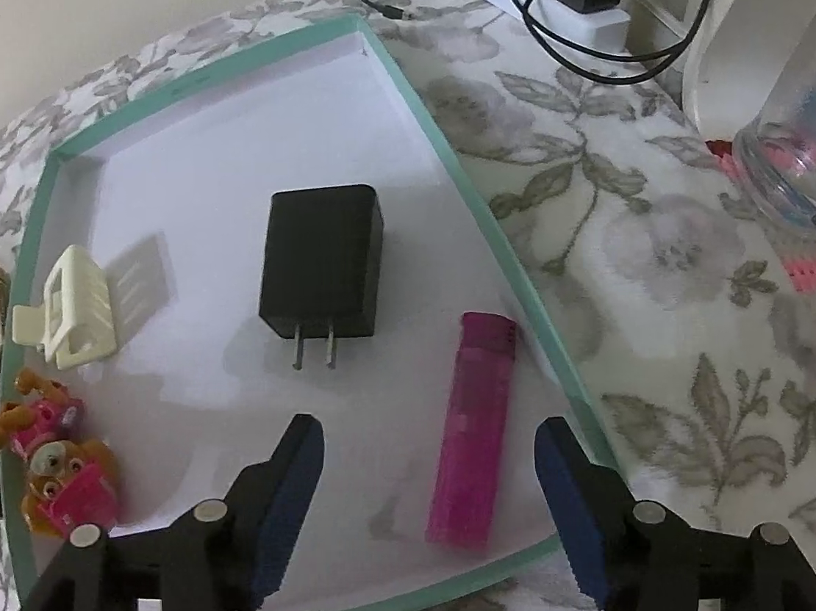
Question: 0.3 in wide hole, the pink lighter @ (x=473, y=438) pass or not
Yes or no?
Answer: No.

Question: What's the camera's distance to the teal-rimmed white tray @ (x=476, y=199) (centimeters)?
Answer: Maybe 16.0 cm.

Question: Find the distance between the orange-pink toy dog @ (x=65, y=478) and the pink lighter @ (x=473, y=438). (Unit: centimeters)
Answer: About 14.7 cm.

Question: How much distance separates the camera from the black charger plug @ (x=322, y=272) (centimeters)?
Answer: 15.0 cm.

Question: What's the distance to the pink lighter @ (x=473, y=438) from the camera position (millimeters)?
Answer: Close to 139 mm.

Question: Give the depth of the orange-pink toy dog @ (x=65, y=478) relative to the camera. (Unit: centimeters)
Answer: It's about 11.4 cm away.

